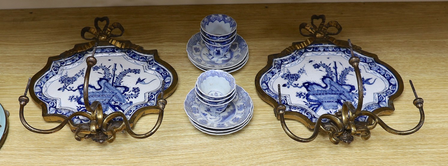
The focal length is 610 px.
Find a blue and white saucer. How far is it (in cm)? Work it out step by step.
Pixel: (223, 118)
Opposite edges: (186, 113), (252, 109)
Size in the image = sqrt((252 - 186)^2 + (113 - 109)^2) = 66 px
True size: about 12.6 cm
Distance = focal length * true size / size in the image = 610 * 12.6 / 66 = 116.5 cm
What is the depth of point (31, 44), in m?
1.305
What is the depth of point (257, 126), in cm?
115.5
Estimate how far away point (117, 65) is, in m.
1.257
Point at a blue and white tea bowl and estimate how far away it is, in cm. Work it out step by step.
Pixel: (216, 83)
Opposite edges: (196, 82), (235, 85)
Size in the image = sqrt((235 - 196)^2 + (85 - 82)^2) = 39 px
True size: about 7.6 cm
Distance = focal length * true size / size in the image = 610 * 7.6 / 39 = 118.9 cm
